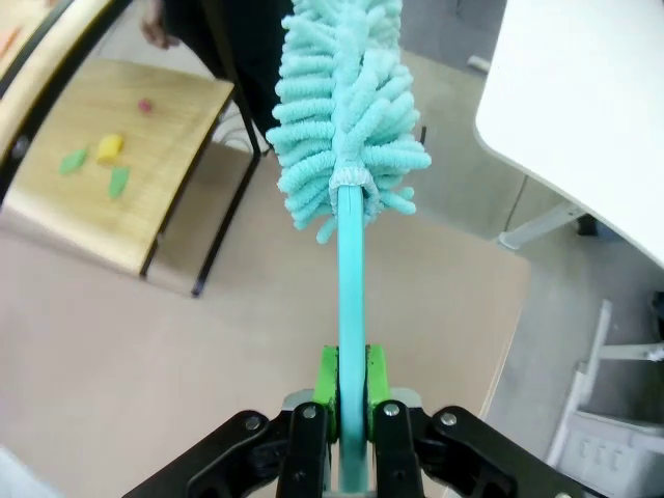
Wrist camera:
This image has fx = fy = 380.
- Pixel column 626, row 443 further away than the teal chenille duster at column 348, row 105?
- Yep
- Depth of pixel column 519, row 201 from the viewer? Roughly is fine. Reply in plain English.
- Looks like 1416 mm.
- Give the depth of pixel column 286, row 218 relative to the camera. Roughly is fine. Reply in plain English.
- That's 468 mm.
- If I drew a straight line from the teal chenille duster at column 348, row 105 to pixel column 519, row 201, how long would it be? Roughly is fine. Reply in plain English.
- Approximately 1509 mm.
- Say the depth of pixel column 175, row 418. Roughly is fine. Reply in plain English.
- That's 417 mm.
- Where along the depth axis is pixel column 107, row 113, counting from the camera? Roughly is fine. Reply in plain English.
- Pixel column 107, row 113 sits about 318 mm away.
